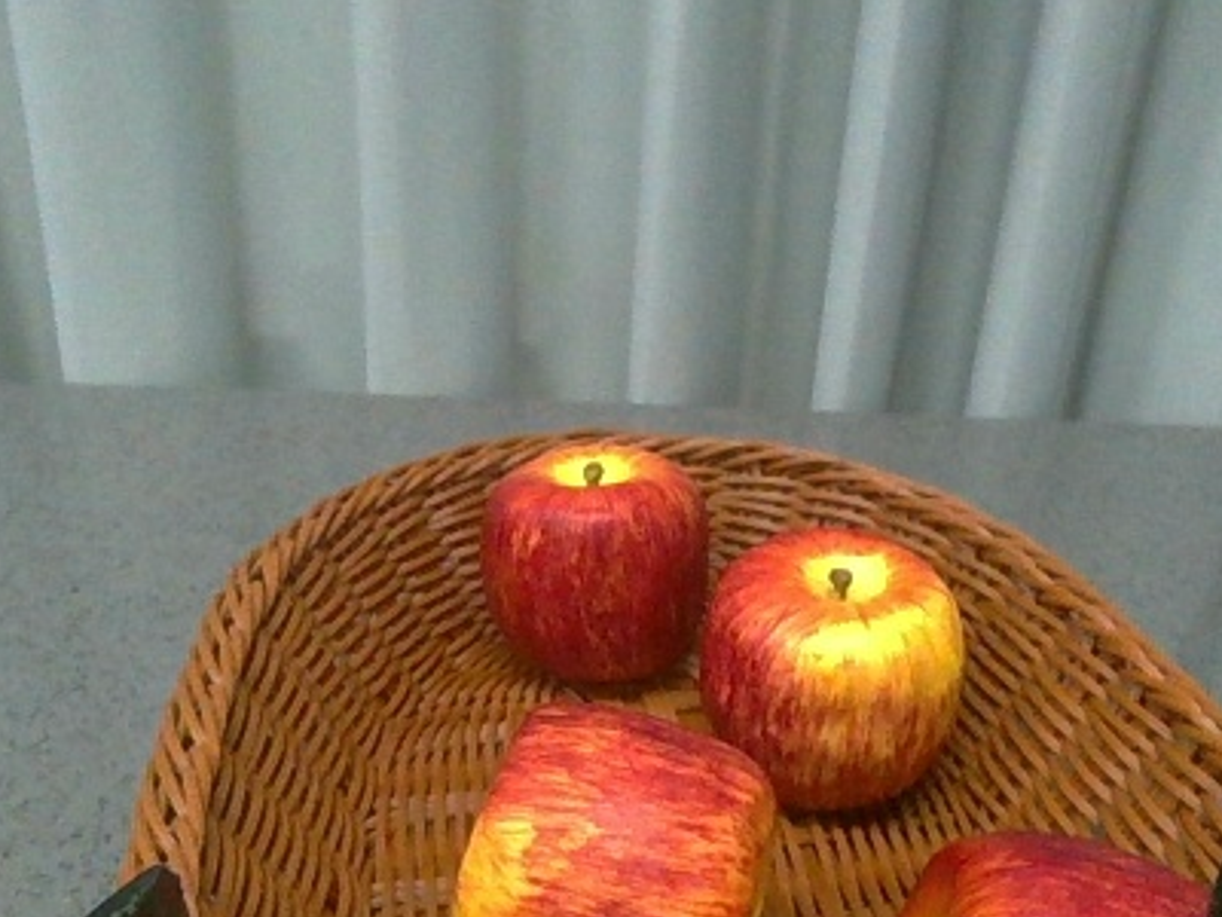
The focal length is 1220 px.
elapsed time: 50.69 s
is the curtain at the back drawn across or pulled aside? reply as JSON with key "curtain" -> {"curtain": "drawn across"}
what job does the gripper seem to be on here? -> It looks like it's picking apples from a wicker basket or placing them in it.
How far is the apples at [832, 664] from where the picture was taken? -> 298 mm
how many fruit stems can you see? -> two stems
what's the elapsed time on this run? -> The elapsed time is 50.69 s.
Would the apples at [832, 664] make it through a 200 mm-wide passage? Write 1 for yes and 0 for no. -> 1
